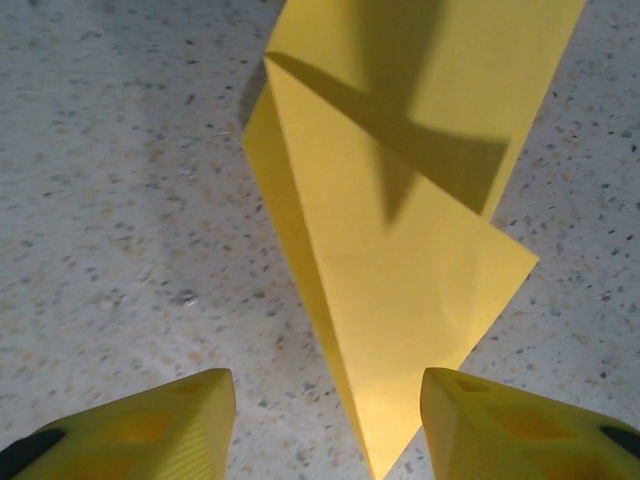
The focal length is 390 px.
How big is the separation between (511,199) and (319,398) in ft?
0.327

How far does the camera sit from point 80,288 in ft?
0.480

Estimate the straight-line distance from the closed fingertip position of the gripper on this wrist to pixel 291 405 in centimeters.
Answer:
5.6

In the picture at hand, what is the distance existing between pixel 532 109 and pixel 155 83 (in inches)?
5.44

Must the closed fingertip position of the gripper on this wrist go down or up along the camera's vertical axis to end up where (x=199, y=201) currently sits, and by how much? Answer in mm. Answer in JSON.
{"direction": "up", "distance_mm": 50}

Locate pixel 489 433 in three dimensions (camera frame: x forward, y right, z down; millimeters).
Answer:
(62, 27, 30)

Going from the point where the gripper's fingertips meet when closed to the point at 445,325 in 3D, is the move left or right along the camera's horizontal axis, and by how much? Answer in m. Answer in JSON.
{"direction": "right", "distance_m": 0.038}

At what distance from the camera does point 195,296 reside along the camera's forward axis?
14.4cm

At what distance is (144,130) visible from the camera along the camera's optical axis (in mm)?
147

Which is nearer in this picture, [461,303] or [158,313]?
[461,303]

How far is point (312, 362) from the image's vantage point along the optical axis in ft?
0.465

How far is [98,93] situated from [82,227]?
5.2 centimetres

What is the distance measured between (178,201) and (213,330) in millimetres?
50

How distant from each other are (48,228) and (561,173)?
7.53 inches

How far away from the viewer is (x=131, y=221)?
146 millimetres

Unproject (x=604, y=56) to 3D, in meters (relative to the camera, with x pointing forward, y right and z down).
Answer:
(0.140, 0.102, -0.068)

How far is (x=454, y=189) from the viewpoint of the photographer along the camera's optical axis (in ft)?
0.433

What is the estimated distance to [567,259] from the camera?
0.139m

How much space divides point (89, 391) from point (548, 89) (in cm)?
20.2

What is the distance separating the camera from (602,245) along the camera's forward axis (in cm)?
13.8

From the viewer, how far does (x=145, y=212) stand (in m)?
0.146

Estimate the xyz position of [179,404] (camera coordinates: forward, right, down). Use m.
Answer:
(0.073, -0.027, 0.030)

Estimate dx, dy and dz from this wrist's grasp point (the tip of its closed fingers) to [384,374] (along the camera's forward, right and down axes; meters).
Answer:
(0.033, 0.019, 0.008)

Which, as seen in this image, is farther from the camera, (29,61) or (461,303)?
(29,61)
